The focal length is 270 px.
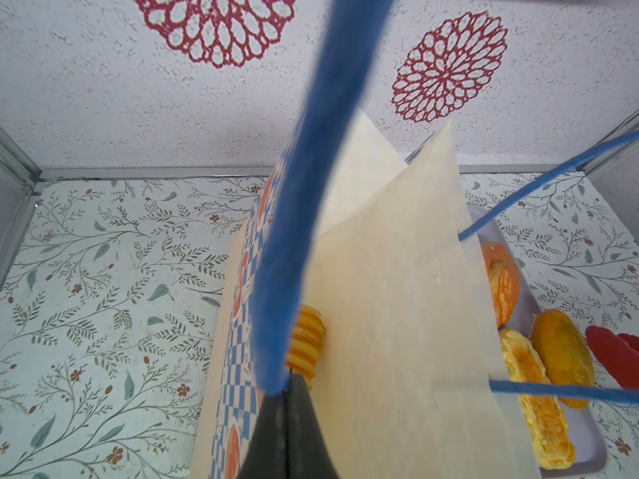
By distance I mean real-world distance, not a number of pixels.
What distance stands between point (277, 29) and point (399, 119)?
273mm

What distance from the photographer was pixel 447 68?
46.1 centimetres

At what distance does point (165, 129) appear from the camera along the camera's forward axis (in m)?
0.441

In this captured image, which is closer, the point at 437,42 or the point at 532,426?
the point at 532,426

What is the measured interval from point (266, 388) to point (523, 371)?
0.423m

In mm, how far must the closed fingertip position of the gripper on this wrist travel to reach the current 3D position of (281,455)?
33

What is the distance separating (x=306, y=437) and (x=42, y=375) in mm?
438

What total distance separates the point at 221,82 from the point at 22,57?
0.258 metres

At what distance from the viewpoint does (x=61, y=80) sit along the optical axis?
0.343m

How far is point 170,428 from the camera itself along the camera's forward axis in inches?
12.17

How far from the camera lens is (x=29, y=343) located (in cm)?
31.4

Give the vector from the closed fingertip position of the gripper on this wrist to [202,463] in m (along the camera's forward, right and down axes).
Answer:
(0.189, -0.116, 0.180)

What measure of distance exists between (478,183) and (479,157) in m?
0.083

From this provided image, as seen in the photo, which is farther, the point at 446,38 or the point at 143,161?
the point at 143,161

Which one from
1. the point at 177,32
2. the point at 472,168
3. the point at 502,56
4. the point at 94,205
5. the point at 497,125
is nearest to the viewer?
the point at 177,32

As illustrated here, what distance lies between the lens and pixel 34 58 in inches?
12.43

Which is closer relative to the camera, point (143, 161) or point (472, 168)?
point (143, 161)

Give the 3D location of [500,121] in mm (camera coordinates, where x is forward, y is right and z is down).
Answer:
(576, 354, -220)

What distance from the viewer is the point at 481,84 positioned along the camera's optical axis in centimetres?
49.8

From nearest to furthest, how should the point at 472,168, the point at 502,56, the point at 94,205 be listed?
the point at 94,205, the point at 502,56, the point at 472,168

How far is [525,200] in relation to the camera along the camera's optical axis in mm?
605

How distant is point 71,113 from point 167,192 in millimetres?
177

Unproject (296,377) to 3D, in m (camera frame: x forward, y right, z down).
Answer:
(0.089, -0.008, 0.043)

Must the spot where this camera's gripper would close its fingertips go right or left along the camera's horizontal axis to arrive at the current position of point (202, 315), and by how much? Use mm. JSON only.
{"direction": "left", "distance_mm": 160}

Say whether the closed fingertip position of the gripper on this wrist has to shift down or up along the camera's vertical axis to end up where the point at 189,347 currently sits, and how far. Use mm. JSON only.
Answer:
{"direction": "down", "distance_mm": 90}

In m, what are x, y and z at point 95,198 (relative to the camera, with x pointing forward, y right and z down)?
(0.426, -0.391, -0.067)

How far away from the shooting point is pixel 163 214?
43.7 cm
